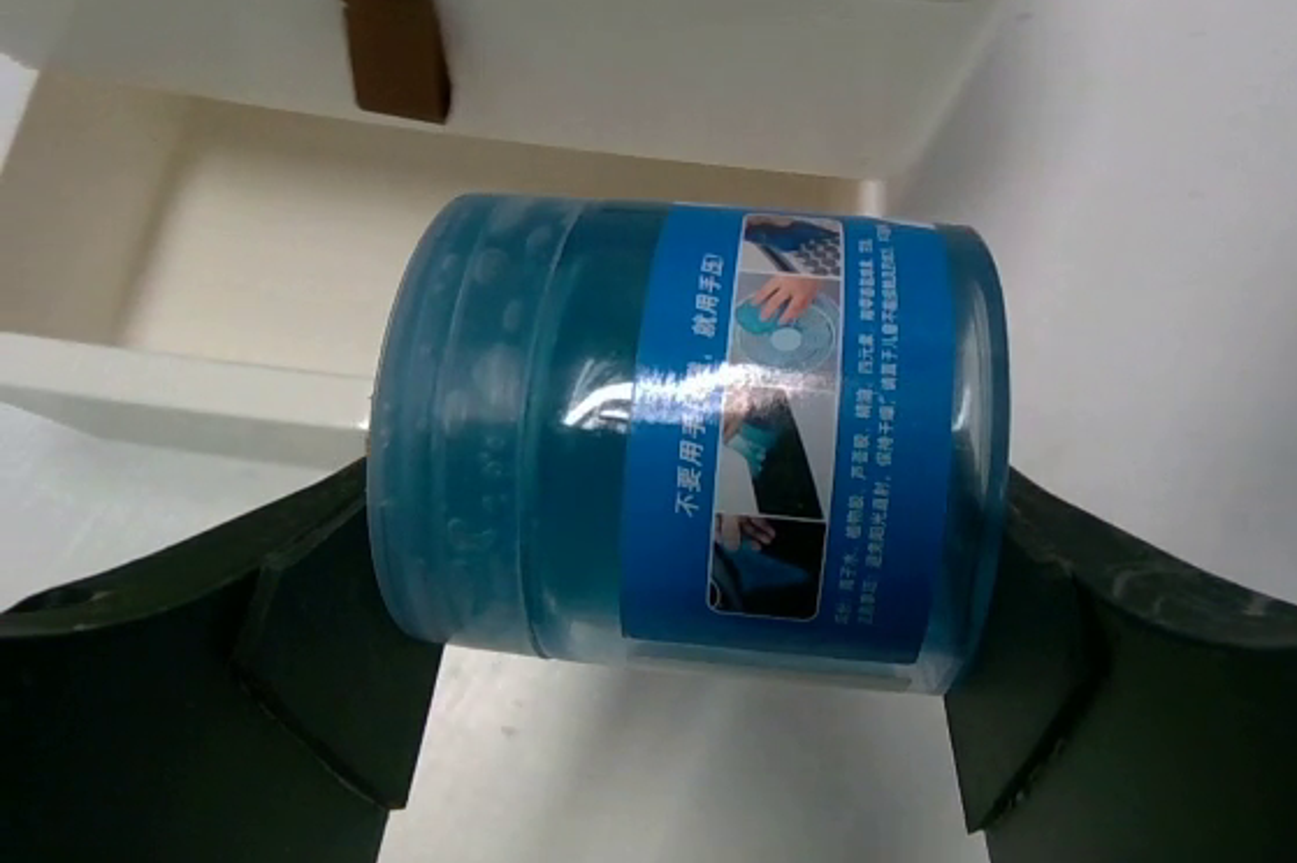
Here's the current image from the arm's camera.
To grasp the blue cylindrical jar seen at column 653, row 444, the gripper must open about 7 cm.
